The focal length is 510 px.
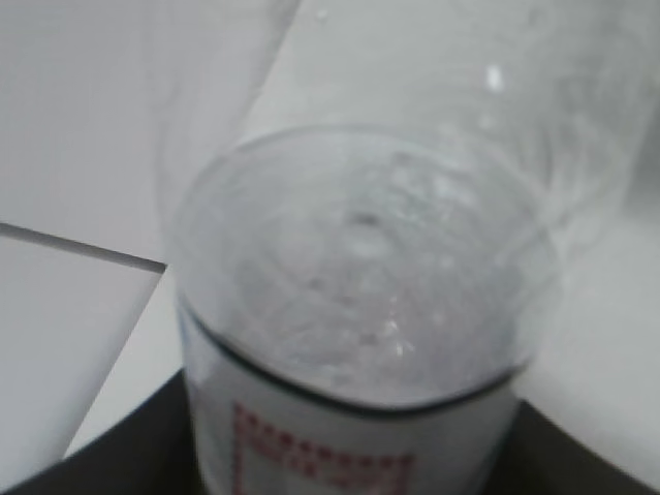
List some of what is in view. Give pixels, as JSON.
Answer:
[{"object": "bottle", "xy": [362, 309]}]

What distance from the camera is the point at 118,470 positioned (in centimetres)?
7.0

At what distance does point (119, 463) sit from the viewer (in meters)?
0.07

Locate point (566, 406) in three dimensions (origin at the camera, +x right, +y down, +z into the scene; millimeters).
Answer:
(90, 60, 197)

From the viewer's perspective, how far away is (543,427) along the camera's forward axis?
3.34 inches

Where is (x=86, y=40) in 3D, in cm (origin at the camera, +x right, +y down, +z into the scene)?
(-13.3, -11.3, 27.7)

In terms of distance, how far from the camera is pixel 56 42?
0.877ft

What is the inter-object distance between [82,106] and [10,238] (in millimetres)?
84

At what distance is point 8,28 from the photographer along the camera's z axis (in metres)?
0.25

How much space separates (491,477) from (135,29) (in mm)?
299

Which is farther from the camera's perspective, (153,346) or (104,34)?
(153,346)

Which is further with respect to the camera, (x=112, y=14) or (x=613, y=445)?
(x=112, y=14)

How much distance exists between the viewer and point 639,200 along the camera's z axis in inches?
7.86

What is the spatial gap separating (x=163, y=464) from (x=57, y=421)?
1.129 feet

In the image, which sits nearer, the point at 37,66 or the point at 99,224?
the point at 37,66

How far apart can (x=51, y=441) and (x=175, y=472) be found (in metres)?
0.35

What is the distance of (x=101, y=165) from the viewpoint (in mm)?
308

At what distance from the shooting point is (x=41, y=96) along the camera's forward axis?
0.27 metres
